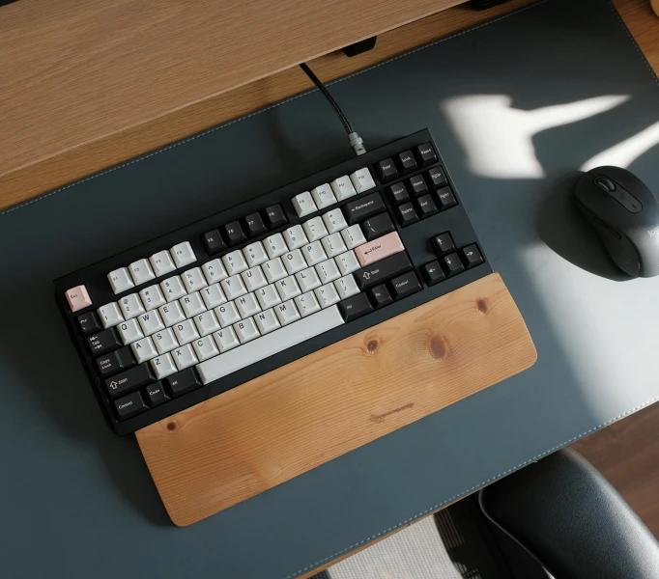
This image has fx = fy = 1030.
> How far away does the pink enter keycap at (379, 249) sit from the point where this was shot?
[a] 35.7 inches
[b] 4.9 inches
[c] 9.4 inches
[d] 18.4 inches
a
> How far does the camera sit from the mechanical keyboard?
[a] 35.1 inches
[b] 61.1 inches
a
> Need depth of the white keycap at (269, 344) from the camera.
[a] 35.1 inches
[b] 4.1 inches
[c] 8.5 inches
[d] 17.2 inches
a
